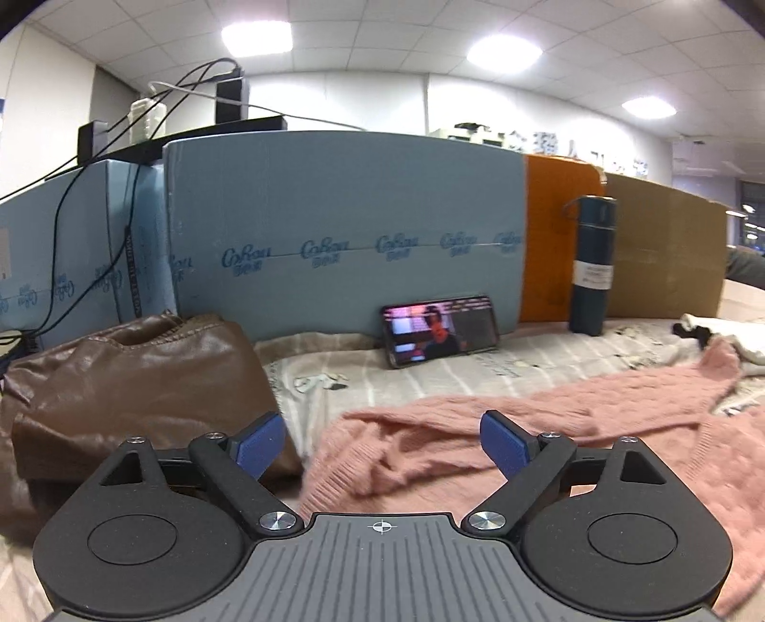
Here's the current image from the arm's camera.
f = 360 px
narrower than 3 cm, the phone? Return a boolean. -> False
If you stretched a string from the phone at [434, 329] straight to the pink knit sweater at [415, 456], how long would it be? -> 23.0 cm.
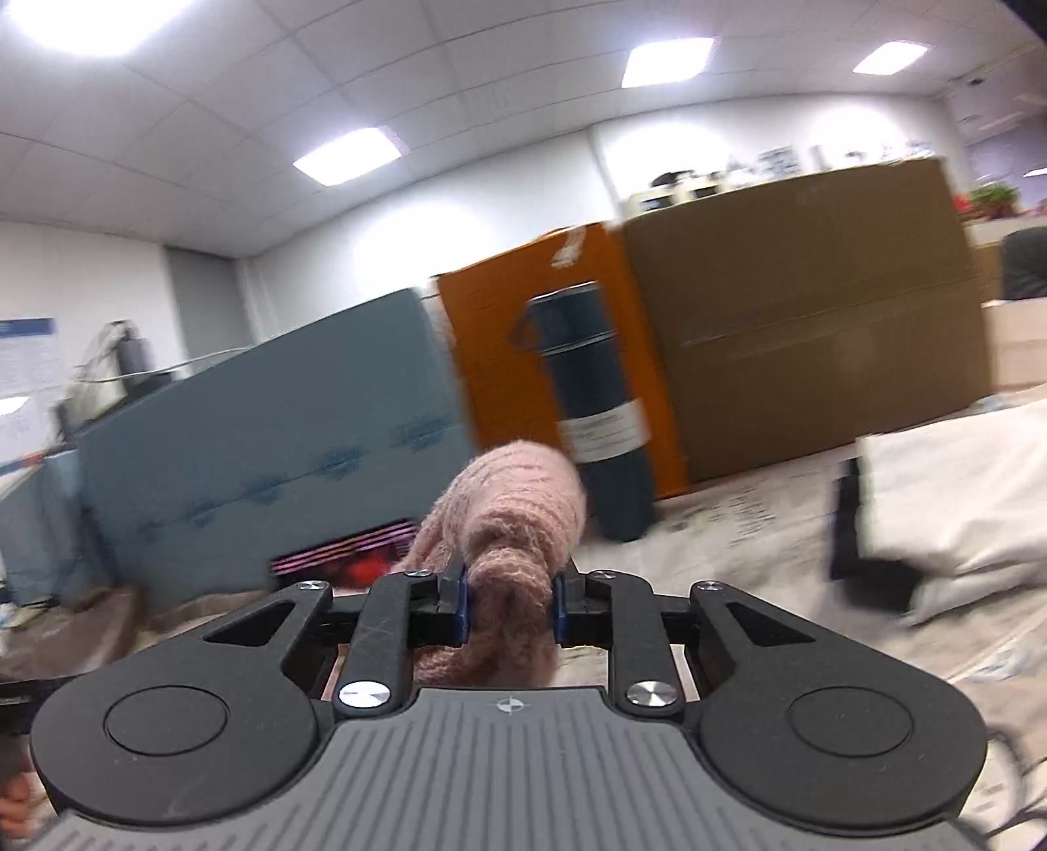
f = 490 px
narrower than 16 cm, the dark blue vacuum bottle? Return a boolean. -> True
